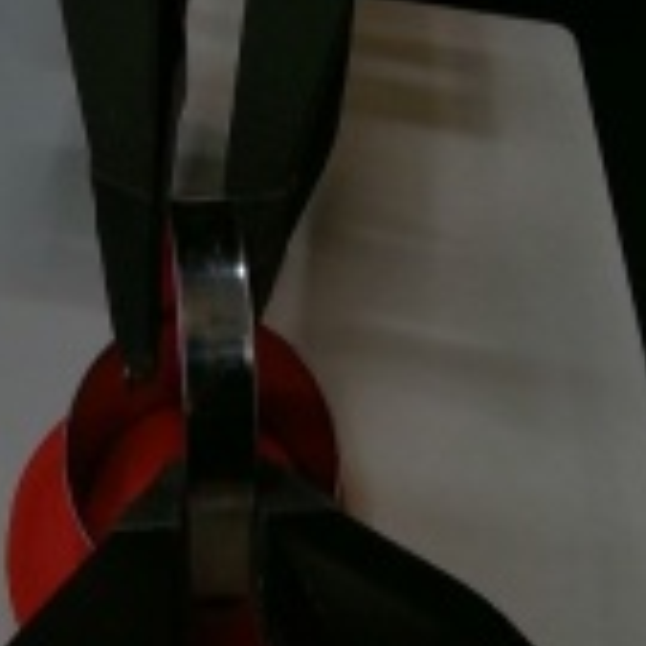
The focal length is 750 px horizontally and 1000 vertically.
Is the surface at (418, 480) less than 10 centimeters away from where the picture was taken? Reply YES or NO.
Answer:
NO.
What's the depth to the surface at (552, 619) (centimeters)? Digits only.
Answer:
16.1
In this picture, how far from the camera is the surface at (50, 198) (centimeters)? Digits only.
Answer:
18.4
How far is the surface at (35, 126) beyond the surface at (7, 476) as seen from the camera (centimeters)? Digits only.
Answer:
4.4
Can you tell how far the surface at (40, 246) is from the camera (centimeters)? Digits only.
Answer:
17.7
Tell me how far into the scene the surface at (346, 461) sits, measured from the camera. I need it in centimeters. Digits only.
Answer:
16.8
